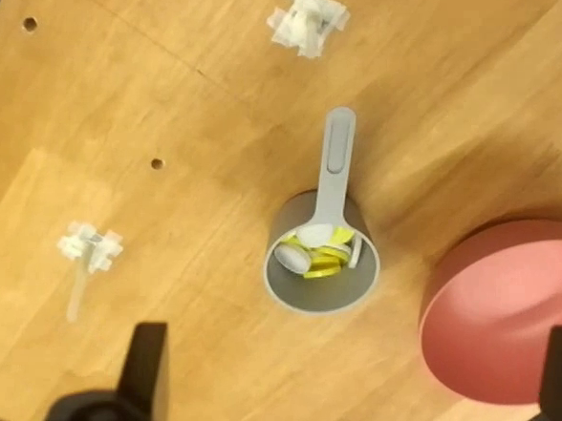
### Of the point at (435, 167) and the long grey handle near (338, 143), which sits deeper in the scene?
The point at (435, 167).

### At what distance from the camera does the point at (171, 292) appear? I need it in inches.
About 23.8 inches.

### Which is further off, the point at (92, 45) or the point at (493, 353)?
The point at (493, 353).

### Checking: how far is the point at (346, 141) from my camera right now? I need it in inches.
About 18.6 inches.

